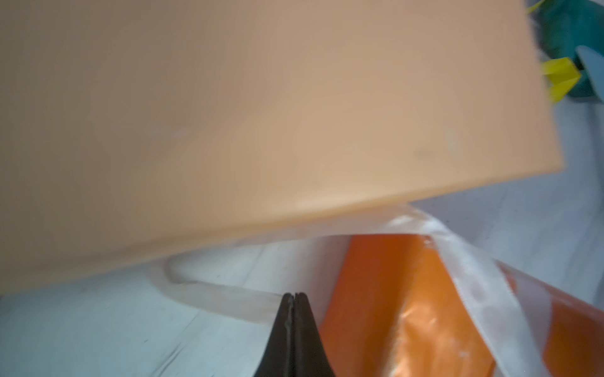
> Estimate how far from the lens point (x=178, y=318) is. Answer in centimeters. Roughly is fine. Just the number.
15
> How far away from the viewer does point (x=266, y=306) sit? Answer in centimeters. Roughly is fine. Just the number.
16
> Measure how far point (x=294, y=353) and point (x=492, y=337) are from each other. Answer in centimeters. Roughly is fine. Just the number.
10
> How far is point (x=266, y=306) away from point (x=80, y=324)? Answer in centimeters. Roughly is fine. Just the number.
12
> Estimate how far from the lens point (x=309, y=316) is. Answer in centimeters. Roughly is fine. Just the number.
8
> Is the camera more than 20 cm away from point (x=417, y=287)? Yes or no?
No
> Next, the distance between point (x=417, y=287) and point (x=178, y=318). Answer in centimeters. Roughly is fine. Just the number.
16
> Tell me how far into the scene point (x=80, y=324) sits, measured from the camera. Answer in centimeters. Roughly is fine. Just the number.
14
